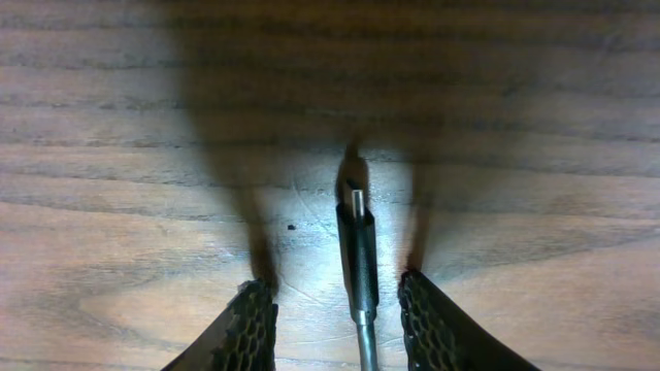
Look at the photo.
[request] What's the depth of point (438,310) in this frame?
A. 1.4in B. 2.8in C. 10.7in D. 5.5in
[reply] B
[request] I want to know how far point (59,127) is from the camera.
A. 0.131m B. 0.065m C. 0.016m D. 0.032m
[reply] B
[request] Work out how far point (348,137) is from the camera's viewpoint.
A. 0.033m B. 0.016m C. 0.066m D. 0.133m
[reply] C
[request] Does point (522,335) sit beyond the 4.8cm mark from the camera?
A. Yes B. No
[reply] A
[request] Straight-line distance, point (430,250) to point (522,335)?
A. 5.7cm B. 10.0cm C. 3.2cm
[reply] A
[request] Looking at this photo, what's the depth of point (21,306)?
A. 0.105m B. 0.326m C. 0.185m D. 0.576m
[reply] A
